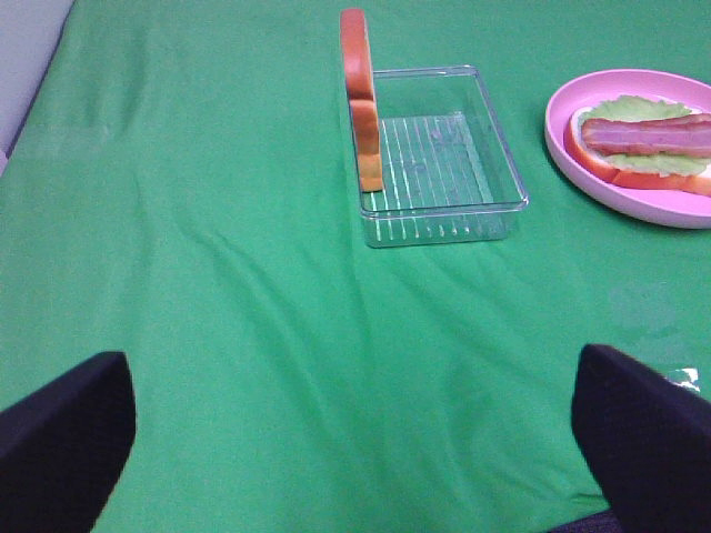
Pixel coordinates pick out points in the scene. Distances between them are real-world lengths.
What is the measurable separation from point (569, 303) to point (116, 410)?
1.246 feet

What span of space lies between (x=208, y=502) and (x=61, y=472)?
0.27m

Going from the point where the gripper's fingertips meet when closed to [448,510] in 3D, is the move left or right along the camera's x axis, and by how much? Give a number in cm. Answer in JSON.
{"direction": "right", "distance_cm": 5.7}

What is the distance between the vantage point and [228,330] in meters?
0.41

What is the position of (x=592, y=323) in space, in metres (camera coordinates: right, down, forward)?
(0.179, 0.061, 0.413)

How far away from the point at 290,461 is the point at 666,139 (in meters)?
0.42

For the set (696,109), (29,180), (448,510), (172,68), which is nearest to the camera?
(448,510)

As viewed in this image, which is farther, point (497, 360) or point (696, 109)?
point (696, 109)

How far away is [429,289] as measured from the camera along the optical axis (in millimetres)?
433

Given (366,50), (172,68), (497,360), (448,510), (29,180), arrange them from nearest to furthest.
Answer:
(448,510) → (497,360) → (366,50) → (29,180) → (172,68)

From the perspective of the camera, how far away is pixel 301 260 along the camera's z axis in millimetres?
451

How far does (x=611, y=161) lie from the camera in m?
0.49

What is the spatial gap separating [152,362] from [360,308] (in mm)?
155

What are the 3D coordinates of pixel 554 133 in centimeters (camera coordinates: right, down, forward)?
(19.4, -10.4, 53.1)

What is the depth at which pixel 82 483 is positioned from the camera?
0.326 feet

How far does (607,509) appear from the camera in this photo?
0.33 m

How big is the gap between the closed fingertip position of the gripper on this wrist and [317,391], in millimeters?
269

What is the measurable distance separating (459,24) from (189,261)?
17.99 inches

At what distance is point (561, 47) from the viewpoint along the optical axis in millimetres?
654

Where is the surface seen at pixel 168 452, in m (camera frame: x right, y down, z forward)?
(-0.118, 0.135, 0.353)

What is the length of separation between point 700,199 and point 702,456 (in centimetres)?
48.6

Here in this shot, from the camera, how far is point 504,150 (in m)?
0.47

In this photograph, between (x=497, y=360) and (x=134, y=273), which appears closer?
(x=497, y=360)

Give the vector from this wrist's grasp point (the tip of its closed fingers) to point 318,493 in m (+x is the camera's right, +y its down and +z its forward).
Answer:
(-0.021, 0.122, 0.217)

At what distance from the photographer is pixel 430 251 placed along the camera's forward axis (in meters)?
0.46

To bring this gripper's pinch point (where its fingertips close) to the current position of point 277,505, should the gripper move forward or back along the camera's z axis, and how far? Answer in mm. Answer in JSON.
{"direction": "forward", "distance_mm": 213}
